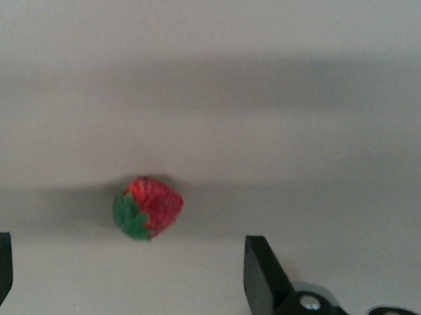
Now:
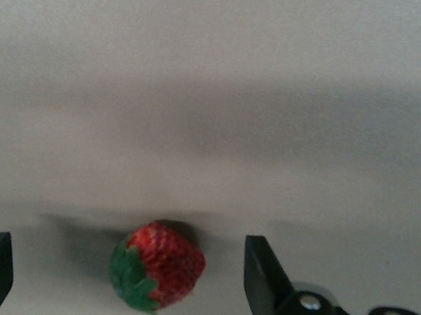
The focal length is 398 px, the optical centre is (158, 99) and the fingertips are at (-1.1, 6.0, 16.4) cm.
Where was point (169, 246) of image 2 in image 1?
[155, 191]
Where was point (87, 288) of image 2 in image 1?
[93, 230]
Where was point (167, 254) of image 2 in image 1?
[154, 195]
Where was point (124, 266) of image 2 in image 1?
[123, 208]
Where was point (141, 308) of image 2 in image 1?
[139, 237]
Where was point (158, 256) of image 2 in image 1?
[147, 198]
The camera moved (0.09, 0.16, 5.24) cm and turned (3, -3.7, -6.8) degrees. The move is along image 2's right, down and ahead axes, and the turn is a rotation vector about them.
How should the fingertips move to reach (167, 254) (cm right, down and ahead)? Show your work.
Same point in image 1: (154, 195)
Lens distortion: small
Corrected for the turn = (154, 195) rotated by (-3, 3.7, 6.8) degrees = (167, 218)
Shift in y = 218 - 254 = -36 px
Pixels from centre = 218 - 99 = 119 px
Depth = (focal length * move down - pixels from centre * move ahead) / shift = (398 * 0.16 - 119 * 5.24) / (-36) = (63.68 - 623.56) / (-36) = -559.88 / (-36) = 15.6 cm
Right of the camera = (x - centre x) * depth / focal length = (167 - 158) * 15.6 / 398 = 0.4 cm
Down from the camera = (y - centre y) * depth / focal length = (254 - 99) * 15.6 / 398 = 6.1 cm
From the fingertips = (right, down, depth) - fingertips = (0.4, 6.1, 15.6) - (-1.1, 6.0, 16.4) = (1.5, 0.1, -0.8) cm
Between the fingers? yes
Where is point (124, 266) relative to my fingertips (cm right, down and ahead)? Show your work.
Same point in image 1: (123, 208)
Lens distortion: small
Corrected for the turn = (123, 208) rotated by (-3, 3.7, 6.8) degrees = (134, 227)
Shift in y = 227 - 266 = -39 px
Pixels from centre = 227 - 99 = 128 px
Depth = (focal length * move down - pixels from centre * move ahead) / shift = (398 * 0.16 - 128 * 5.24) / (-39) = (63.68 - 670.72) / (-39) = -607.04 / (-39) = 15.6 cm
Right of the camera = (x - centre x) * depth / focal length = (124 - 158) * 15.6 / 398 = -1.3 cm
Down from the camera = (y - centre y) * depth / focal length = (266 - 99) * 15.6 / 398 = 6.5 cm
From the fingertips = (right, down, depth) - fingertips = (-1.3, 6.5, 15.6) - (-1.1, 6.0, 16.4) = (-0.2, 0.5, -0.8) cm
Between the fingers? yes
